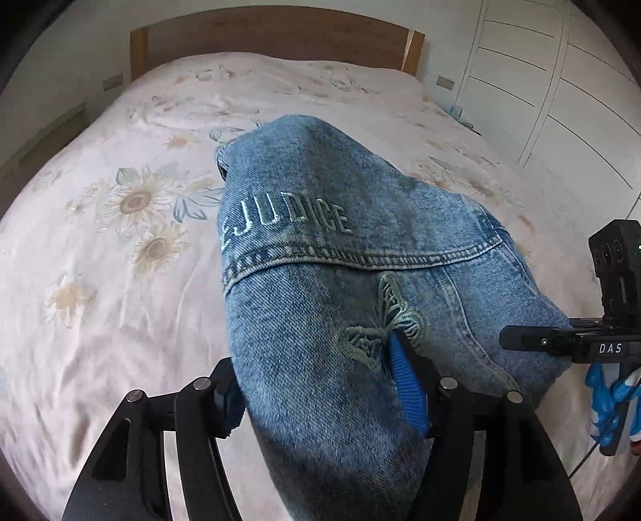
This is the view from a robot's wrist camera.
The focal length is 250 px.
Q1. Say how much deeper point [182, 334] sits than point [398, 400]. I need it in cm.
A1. Close to 4.3 centimeters.

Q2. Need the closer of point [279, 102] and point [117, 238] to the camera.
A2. Point [117, 238] is closer to the camera.

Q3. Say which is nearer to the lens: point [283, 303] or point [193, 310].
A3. It looks like point [283, 303] is nearer.

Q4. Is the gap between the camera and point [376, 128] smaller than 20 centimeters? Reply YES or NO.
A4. NO

